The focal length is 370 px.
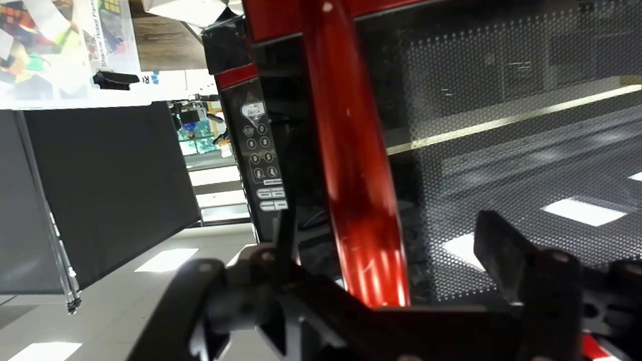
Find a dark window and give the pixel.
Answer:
(502,166)

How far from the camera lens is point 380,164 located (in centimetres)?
14.5

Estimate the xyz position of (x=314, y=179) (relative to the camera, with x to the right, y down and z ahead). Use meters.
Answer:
(-0.004, -0.002, 0.170)

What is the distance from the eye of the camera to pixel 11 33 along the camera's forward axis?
785 millimetres

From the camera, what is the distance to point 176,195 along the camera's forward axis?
1844 millimetres

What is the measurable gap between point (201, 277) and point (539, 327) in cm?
8.5

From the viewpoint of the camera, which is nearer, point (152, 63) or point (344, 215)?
point (344, 215)

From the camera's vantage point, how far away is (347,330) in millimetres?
80

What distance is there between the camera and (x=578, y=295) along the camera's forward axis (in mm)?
92

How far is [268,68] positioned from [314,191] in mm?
59

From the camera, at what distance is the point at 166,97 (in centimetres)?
130.7

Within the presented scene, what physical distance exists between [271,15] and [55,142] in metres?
1.43

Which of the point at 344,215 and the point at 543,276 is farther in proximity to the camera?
the point at 344,215

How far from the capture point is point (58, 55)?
81.5cm

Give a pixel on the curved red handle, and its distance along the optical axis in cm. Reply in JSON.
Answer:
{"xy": [353, 140], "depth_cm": 14.2}

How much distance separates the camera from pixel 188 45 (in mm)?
1111

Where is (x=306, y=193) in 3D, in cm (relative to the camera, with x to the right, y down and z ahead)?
(-0.8, 0.5, 17.3)

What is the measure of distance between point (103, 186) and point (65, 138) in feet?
0.75
